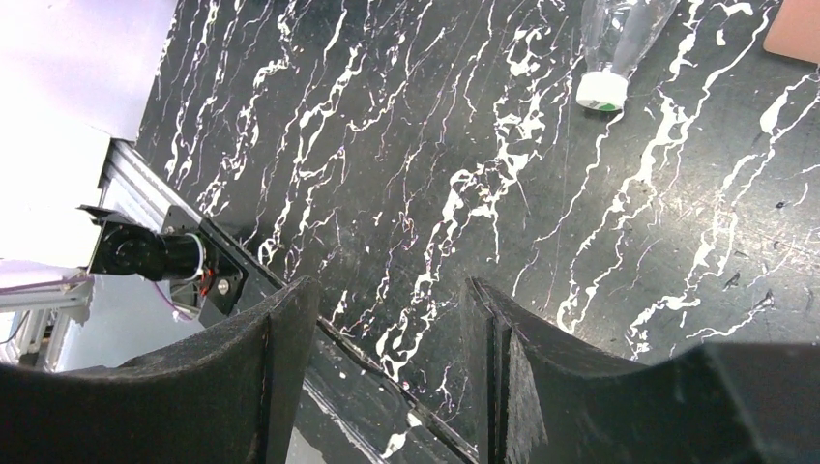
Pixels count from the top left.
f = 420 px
1. What's the sideways correction so the jaws line up with the plastic bottle, in inches? Roughly is fine. Tell me briefly.
Looks like 6 inches to the right.
2. What's the sideways correction so the jaws line up with the white bottle cap, in inches? Roughly is fine. Tell me briefly.
Looks like 6 inches to the right.
3. Is the white bottle cap still farther away than 9 inches along the line the tool tip is pointing? Write 1 for yes and 0 for no.
0
4. How far forward, along the gripper's axis, is the plastic bottle from the tips of the jaws, in inches? Roughly is fine. Tell me briefly.
8 inches from the fingertips.
